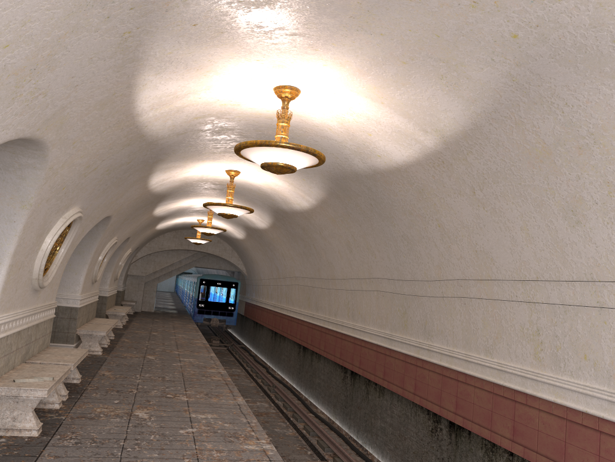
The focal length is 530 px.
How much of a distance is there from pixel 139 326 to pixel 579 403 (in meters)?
15.8

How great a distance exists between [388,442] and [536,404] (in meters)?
4.05

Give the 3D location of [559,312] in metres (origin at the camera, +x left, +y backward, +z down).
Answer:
(-2.52, -5.32, 0.81)

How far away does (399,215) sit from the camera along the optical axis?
25.8 ft

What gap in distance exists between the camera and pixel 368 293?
33.7 ft

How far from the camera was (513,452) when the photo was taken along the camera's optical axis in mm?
5849

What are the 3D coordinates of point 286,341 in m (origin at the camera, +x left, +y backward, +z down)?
(0.66, -17.02, 3.52)

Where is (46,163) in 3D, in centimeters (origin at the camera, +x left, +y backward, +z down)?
(247, -504, -64)

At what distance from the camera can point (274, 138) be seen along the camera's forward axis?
7.91 metres

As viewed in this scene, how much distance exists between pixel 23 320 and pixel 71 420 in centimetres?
142

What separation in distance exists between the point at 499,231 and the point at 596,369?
66.7 inches

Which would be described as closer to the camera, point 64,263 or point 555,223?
point 555,223

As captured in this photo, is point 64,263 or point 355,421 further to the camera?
point 355,421

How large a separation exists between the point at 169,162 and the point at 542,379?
637cm

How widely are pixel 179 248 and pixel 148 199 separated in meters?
12.7

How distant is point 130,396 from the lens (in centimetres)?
796

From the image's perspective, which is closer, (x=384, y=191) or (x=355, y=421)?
(x=384, y=191)

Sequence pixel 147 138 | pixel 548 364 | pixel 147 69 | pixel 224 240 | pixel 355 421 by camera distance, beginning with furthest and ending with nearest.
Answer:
pixel 224 240 → pixel 355 421 → pixel 147 138 → pixel 548 364 → pixel 147 69

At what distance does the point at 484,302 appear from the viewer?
6.56 metres

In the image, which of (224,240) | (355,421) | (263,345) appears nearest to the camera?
(355,421)

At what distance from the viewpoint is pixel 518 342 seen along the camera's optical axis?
5.95 m

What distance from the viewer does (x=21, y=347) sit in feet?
22.6

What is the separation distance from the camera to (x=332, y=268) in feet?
39.8
